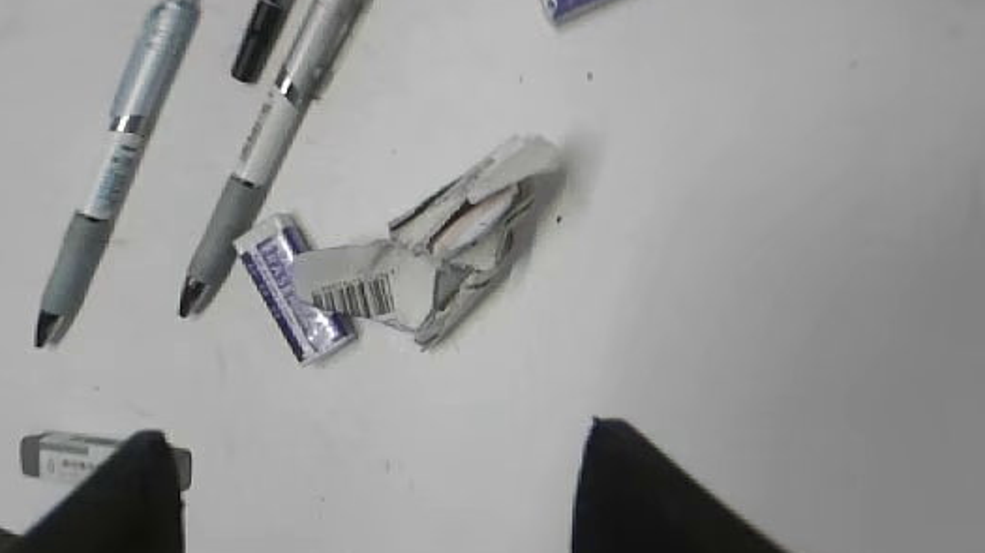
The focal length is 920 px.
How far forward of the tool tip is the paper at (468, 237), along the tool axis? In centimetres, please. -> 16.3 centimetres or so.
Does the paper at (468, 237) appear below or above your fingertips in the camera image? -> The paper at (468, 237) appears above the fingertips in the camera image.
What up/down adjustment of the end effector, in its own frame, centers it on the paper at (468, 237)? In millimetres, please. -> Go 24 millimetres down.
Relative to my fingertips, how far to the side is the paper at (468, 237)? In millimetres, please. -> Best guess: 30 millimetres to the right.
